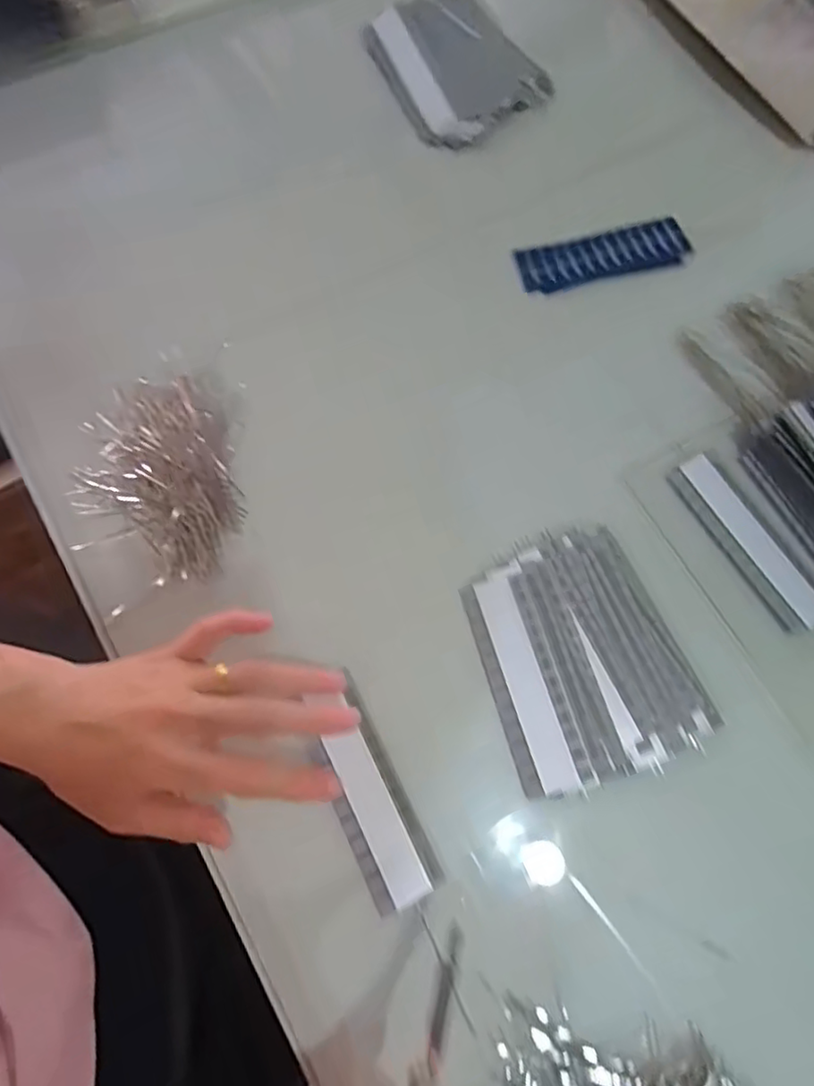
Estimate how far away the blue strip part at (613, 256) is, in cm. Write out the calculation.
Endpoints: (519, 275), (687, 237)
Actual span ≈ 13.1 cm
Span in the image = √((687 − 519)² + (275 − 237)²) = 172 px
Focal length ≈ 610 px
Depth = focal length × actual span / span in the image = 610 × 13.1 / 172 = 46.5 cm
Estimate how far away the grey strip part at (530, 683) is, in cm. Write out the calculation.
Endpoints: (479, 580), (557, 795)
Actual span ≈ 13.2 cm
Span in the image = √((557 − 479)² + (795 − 580)²) = 229 px
Depth = focal length × actual span / span in the image = 610 × 13.2 / 229 = 35.2 cm
